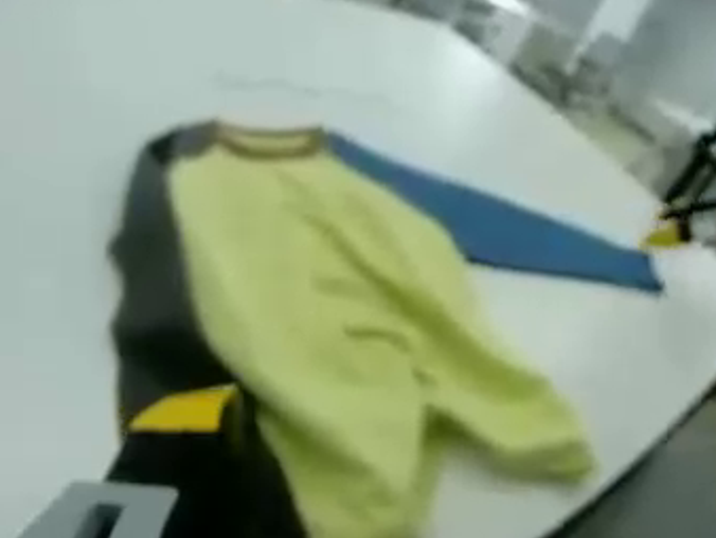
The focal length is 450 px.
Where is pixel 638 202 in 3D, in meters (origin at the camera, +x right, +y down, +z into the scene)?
(0.482, -0.109, 0.668)

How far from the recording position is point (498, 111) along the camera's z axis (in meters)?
0.77

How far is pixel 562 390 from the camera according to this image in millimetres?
330

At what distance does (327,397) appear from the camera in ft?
0.79

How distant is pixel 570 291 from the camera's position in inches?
16.99

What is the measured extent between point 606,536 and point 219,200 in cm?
38.9

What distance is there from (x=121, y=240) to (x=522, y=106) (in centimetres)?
81.1

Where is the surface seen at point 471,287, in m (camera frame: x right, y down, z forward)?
(0.092, 0.015, 0.363)

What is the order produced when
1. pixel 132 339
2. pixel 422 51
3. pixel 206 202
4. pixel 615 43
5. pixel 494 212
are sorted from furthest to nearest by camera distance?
pixel 615 43
pixel 422 51
pixel 494 212
pixel 206 202
pixel 132 339

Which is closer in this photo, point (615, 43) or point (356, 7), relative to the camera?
point (356, 7)

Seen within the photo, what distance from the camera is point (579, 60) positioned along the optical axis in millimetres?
3284

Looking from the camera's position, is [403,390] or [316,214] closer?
[403,390]

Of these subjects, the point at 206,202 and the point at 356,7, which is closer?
the point at 206,202

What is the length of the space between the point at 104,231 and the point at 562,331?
1.318 feet

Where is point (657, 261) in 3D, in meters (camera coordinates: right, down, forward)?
(0.417, -0.001, 0.535)

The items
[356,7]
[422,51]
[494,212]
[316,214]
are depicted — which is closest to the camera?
[316,214]

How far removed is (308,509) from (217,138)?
35.6cm

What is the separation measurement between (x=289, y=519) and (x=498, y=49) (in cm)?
316.1

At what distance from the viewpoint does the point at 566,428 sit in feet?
0.87

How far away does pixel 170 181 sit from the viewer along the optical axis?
34.2 centimetres

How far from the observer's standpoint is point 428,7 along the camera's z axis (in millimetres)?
2178

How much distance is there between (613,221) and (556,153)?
0.19 meters

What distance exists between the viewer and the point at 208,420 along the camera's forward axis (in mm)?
98
